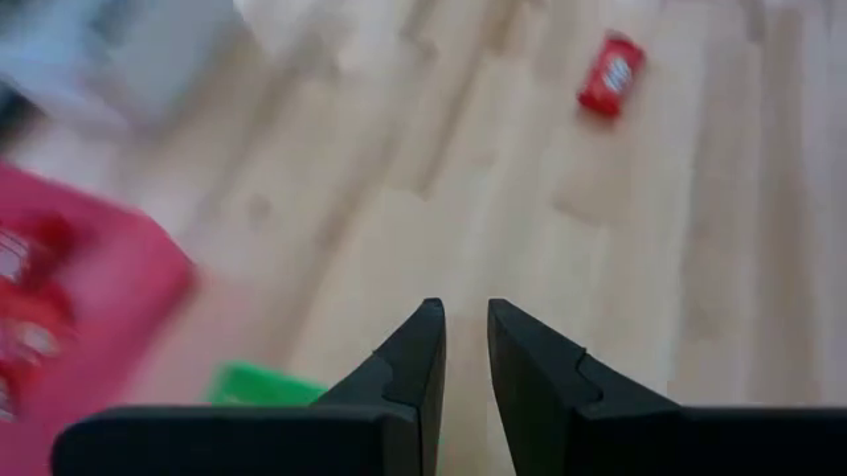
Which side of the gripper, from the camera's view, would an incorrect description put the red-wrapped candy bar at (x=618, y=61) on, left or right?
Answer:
Left.
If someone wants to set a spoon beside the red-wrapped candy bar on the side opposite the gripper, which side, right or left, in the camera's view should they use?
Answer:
Right.
